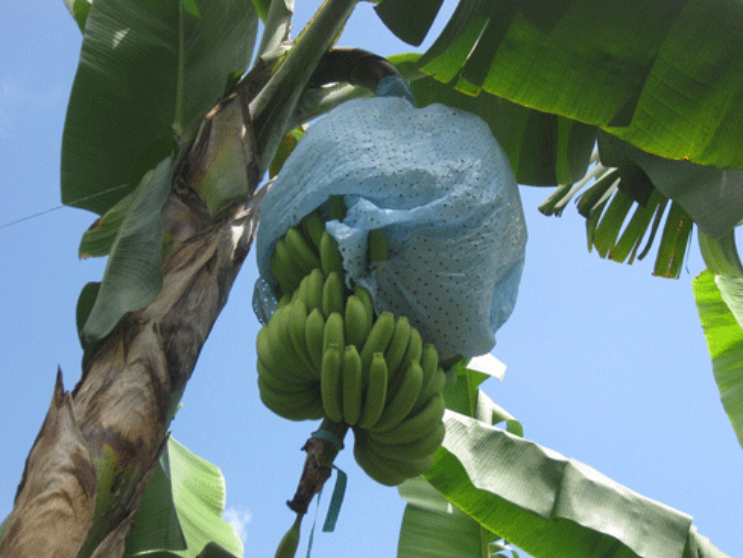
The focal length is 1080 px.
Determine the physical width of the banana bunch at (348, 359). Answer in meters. 0.343 m
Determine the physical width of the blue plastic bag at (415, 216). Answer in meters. 0.567 m
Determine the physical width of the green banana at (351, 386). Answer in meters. 0.039 m
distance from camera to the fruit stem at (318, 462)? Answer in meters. 2.169 m
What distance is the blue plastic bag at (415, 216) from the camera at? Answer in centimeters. 223.4 cm
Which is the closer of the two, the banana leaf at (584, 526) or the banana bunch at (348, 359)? The banana bunch
